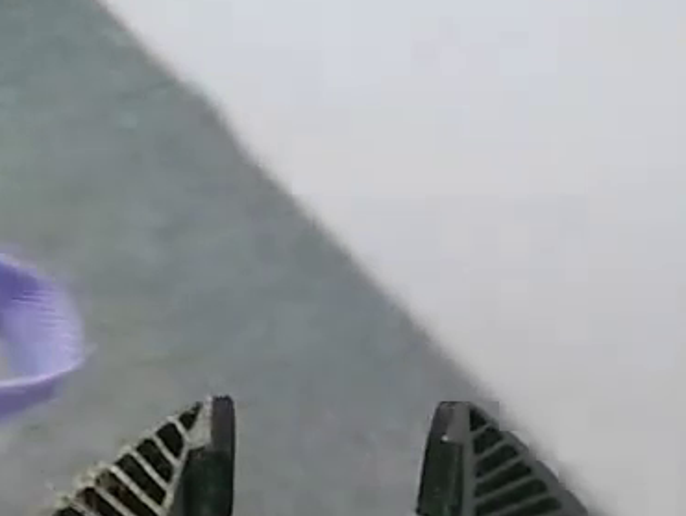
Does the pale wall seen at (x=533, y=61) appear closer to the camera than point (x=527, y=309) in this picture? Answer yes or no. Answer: Yes
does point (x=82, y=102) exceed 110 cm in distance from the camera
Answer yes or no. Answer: No
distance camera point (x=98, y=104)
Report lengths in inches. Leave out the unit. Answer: 20.1
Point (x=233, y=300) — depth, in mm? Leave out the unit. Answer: 476
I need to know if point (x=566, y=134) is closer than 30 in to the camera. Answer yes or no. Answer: Yes
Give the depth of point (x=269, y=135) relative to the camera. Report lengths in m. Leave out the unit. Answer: 0.536
